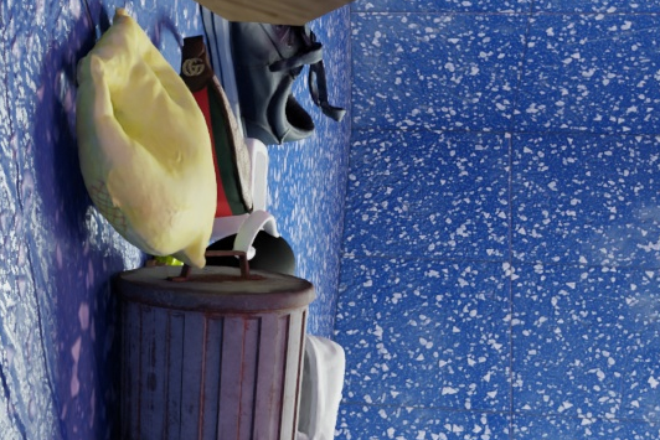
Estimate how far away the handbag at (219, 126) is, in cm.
91.4
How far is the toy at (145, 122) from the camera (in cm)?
68.1
